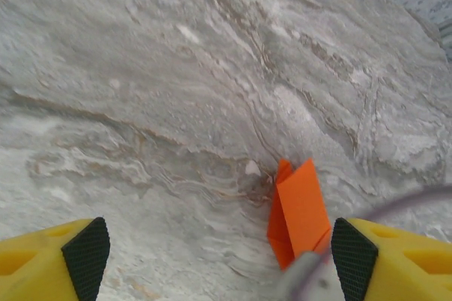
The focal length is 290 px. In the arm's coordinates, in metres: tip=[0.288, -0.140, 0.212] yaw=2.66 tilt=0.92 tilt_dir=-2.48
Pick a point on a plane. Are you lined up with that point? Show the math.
Plane: at (298, 209)
Where the gripper would land, going straight down: (112, 234)
Offset right in the image ≈ 0.189 m
Offset up in the image ≈ 0.027 m
Image right, in the arm's axes = (cos(yaw), sin(yaw)) = (cos(2.66), sin(2.66)) = (-0.886, 0.463)
Image up, in the arm's axes = (-sin(yaw), cos(yaw)) = (-0.463, -0.886)
Move = offset right × image right + offset up × image up = 0.189 × (-0.886, 0.463) + 0.027 × (-0.463, -0.886) = (-0.180, 0.064) m
Target = tip + move = (0.288, -0.140) + (-0.180, 0.064) = (0.108, -0.076) m
Length of the move = √((-0.180)² + 0.064²) = 0.191 m
Lined up (within 0.02 m)? 0.191 ≥ 0.02, so no
